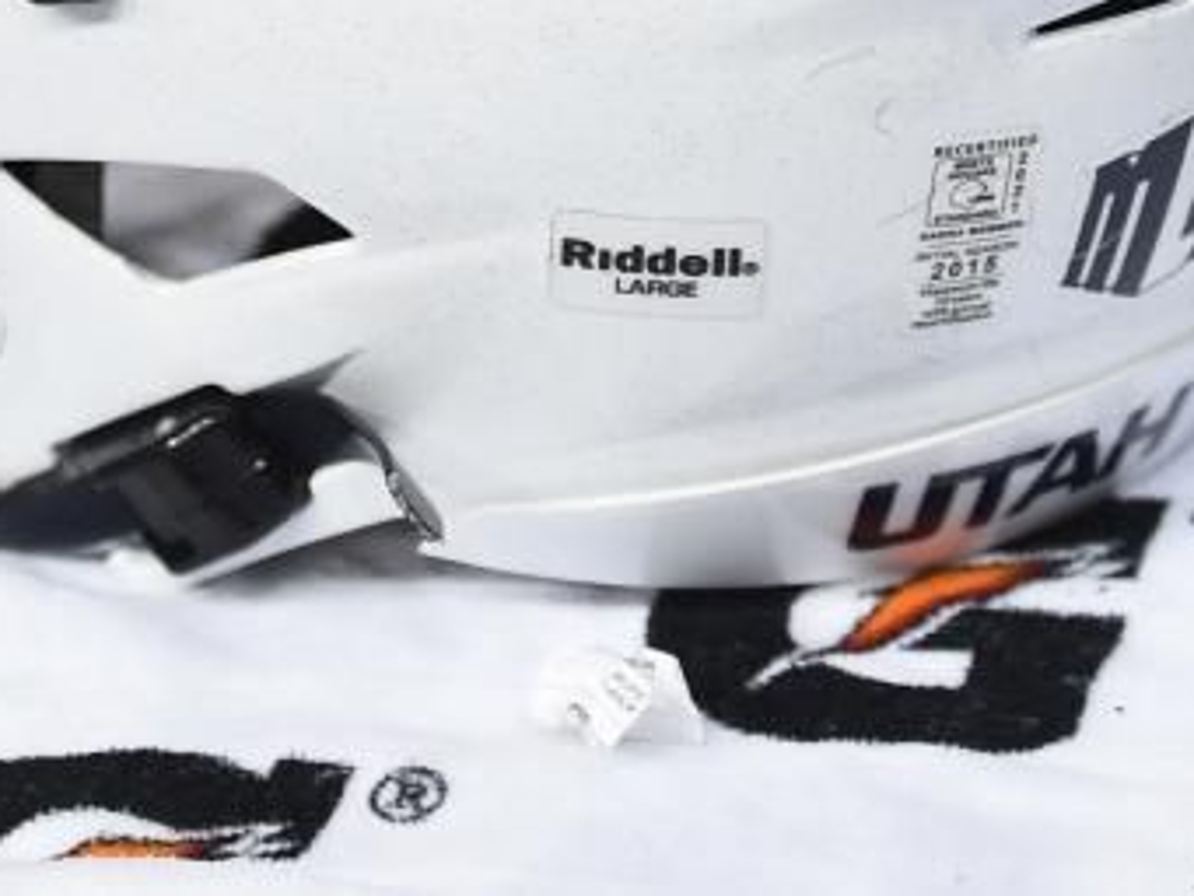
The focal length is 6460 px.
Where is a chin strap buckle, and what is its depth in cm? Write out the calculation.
Position in the image: (194, 474)
Edge pixels: (57, 456), (306, 495)
Span in pixels = √((306 − 57)² + (495 − 456)²) = 252 px
Physical span ≈ 4.0 cm
Distance from the camera = focal length × physical span ÷ span in pixels = 6460 × 4.0 ÷ 252 = 102.5 cm
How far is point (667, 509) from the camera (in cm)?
103.2
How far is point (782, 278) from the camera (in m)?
1.006
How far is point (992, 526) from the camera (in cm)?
106.1
